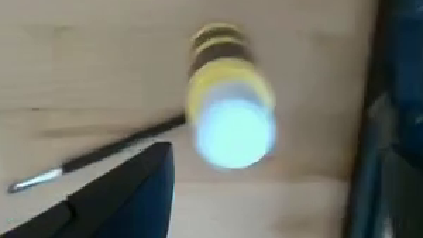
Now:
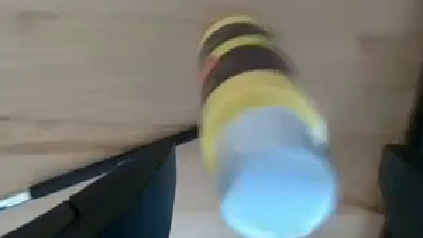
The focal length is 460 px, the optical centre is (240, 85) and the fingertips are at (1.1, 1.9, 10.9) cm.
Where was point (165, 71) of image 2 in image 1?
[162, 68]
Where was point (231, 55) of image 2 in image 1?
[207, 50]
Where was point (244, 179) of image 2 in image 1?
[216, 143]
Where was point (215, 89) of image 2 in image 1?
[192, 75]
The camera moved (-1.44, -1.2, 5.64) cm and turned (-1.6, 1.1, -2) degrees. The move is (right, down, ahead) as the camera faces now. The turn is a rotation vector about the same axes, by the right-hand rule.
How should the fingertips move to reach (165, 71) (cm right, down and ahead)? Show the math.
In image 1: (162, 68)
Lens distortion: small
Without the rotation = (162, 68) rotated by (1.6, -1.1, 2) degrees = (154, 52)
Parallax in y = 52 − 71 = -19 px
Pixels from centre = 52 − 85 = -33 px
Depth = (focal length × move down − pixels from centre × move ahead) ÷ parallax = (460 × (-1.2) − (-33) × 5.64) ÷ (-19) = (-552 − (-186.12)) ÷ (-19) = -365.88 ÷ (-19) = 19.3 cm
Right of the camera = (x − centre x) × depth ÷ focal length = (165 − 240) × 19.3 ÷ 460 = -3.1 cm
Down from the camera = (y − centre y) × depth ÷ focal length = (71 − 85) × 19.3 ÷ 460 = -0.6 cm
From the fingertips = (right, down, depth) − fingertips = (-3.1, -0.6, 19.3) − (1.1, 1.9, 10.9) = (-4.2, -2.5, 8.4) cm
Between the fingers? no
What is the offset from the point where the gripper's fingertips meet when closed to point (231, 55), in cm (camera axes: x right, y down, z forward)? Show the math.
In image 1: (207, 50)
Lens distortion: small
Without the rotation = (207, 50) rotated by (1.6, -1.1, 2) degrees = (199, 36)
Parallax in x = 199 − 231 = -32 px
Pixels from centre = 199 − 240 = -41 px
Depth = (focal length × move right − pixels from centre × move ahead) ÷ parallax = (460 × (-1.44) − (-41) × 5.64) ÷ (-32) = (-662.4 − (-231.24)) ÷ (-32) = -431.16 ÷ (-32) = 13.5 cm
Right of the camera = (x − centre x) × depth ÷ focal length = (231 − 240) × 13.5 ÷ 460 = -0.3 cm
Down from the camera = (y − centre y) × depth ÷ focal length = (55 − 85) × 13.5 ÷ 460 = -0.9 cm
From the fingertips = (right, down, depth) − fingertips = (-0.3, -0.9, 13.5) − (1.1, 1.9, 10.9) = (-1.4, -2.8, 2.6) cm
Between the fingers? no
